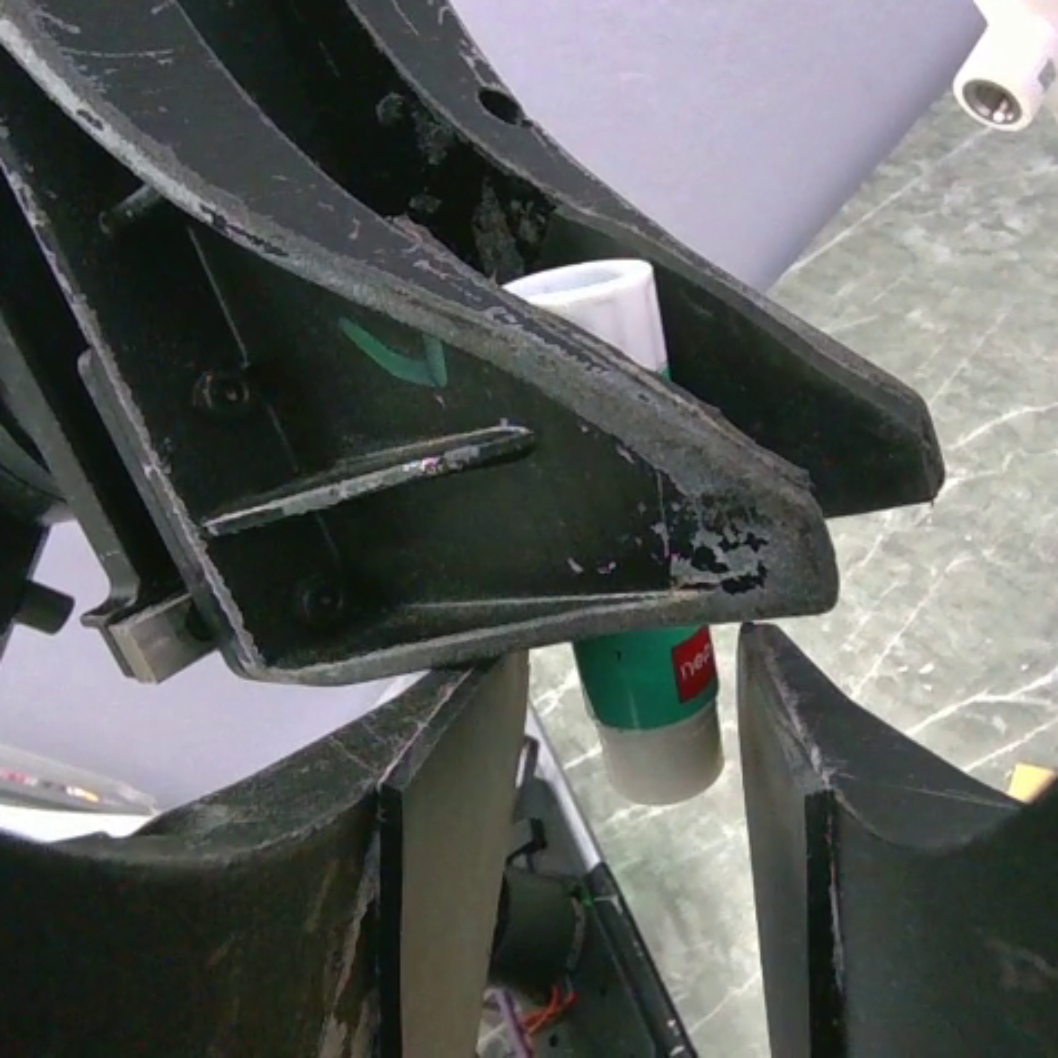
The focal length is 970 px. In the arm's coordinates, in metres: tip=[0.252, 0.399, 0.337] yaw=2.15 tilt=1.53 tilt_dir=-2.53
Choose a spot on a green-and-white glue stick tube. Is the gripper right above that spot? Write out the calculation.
Green-and-white glue stick tube: pixel (650, 670)
Where the gripper would land: (633, 641)
Offset right in the image ≈ 0.016 m
Offset up in the image ≈ -0.016 m
Image right, in the arm's axes = (cos(yaw), sin(yaw)) = (cos(2.15), sin(2.15)) = (-0.547, 0.837)
Image up, in the arm's axes = (-sin(yaw), cos(yaw)) = (-0.837, -0.547)
Move = offset right × image right + offset up × image up = 0.016 × (-0.547, 0.837) + (-0.016) × (-0.837, -0.547) = (0.005, 0.022) m
Target = tip + move = (0.252, 0.399) + (0.005, 0.022) = (0.257, 0.421) m
Distance to move = √(0.005² + 0.022²) = 0.023 m
Lined up (within 0.02 m)? 0.023 ≥ 0.02, so no
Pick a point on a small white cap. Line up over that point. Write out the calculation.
Small white cap: pixel (663, 759)
Where the gripper would land: (633, 641)
Offset right in the image ≈ 0.008 m
Offset up in the image ≈ -0.022 m
Image right, in the arm's axes = (cos(yaw), sin(yaw)) = (cos(2.15), sin(2.15)) = (-0.547, 0.837)
Image up, in the arm's axes = (-sin(yaw), cos(yaw)) = (-0.837, -0.547)
Move = offset right × image right + offset up × image up = 0.008 × (-0.547, 0.837) + (-0.022) × (-0.837, -0.547) = (0.014, 0.019) m
Target = tip + move = (0.252, 0.399) + (0.014, 0.019) = (0.266, 0.418) m
Distance to move = √(0.014² + 0.019²) = 0.024 m
Lined up before the move (within 0.02 m)? 0.024 ≥ 0.02, so no
